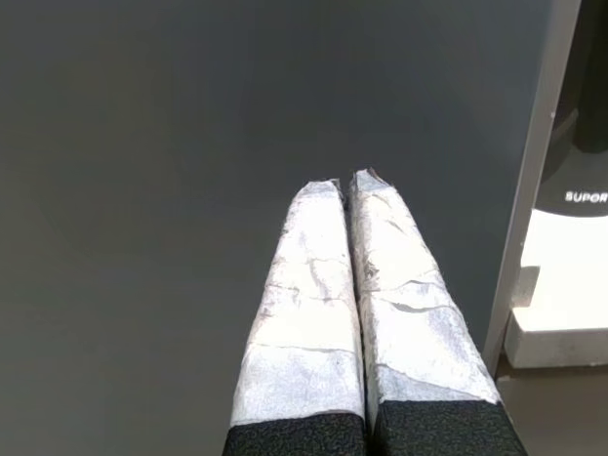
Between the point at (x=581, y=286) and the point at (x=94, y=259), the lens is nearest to the point at (x=94, y=259).
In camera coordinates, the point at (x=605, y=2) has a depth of 44.3cm.
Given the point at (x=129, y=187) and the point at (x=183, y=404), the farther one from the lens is the point at (x=183, y=404).
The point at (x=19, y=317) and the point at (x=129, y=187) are 10.8cm apart.
